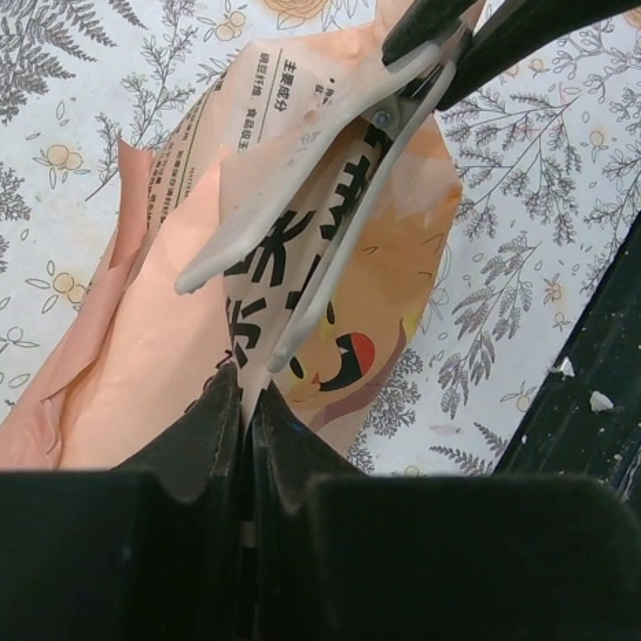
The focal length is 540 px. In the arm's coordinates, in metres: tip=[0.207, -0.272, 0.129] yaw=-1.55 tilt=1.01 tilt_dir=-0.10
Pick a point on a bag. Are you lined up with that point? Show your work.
Bag: at (250, 391)
Spot straight below the gripper: (205, 382)
Gap right in the picture ≈ -0.004 m
Gap up in the picture ≈ -0.002 m
Picture right, in the arm's axes = (cos(yaw), sin(yaw)) = (cos(-1.55), sin(-1.55)) = (0.021, -1.000)
Picture up, in the arm's axes = (-sin(yaw), cos(yaw)) = (1.000, 0.021)
Move = gap right × picture right + gap up × picture up = -0.004 × (0.021, -1.000) + (-0.002) × (1.000, 0.021) = (-0.002, 0.004) m
Goal = tip + move = (0.207, -0.272) + (-0.002, 0.004) = (0.205, -0.268) m
Length of the move = √((-0.002)² + 0.004²) = 0.004 m
Lined up (within 0.02 m)? 0.004 < 0.02, so yes
